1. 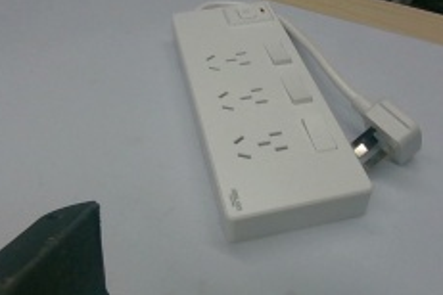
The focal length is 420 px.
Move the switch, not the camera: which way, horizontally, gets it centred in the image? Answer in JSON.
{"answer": "left"}
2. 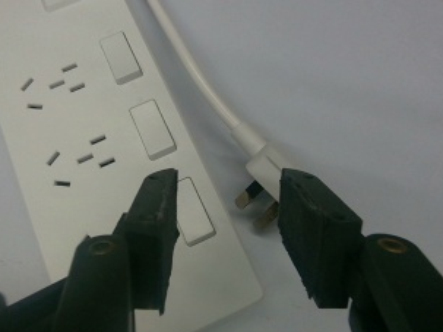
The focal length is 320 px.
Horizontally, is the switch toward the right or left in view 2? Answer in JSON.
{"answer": "left"}
